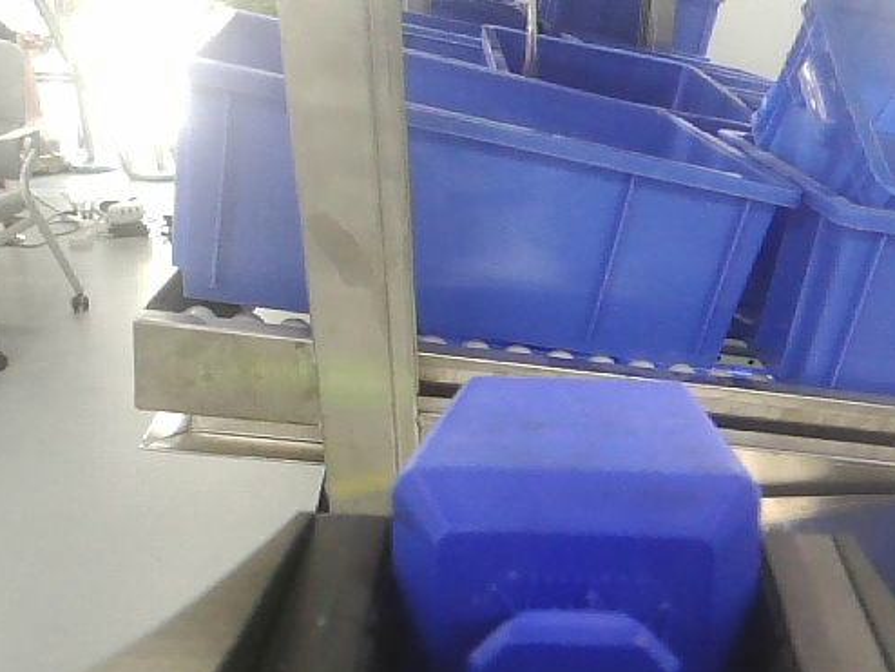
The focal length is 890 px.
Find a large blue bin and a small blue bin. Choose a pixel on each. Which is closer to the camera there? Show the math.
Large blue bin: at (577, 517), depth: about 9.2 cm
Small blue bin: at (636, 76), depth: about 122.6 cm
Depths: 9.2 < 122.6
Answer: large blue bin
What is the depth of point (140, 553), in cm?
178.5
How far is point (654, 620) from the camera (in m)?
0.092
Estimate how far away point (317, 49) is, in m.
0.501
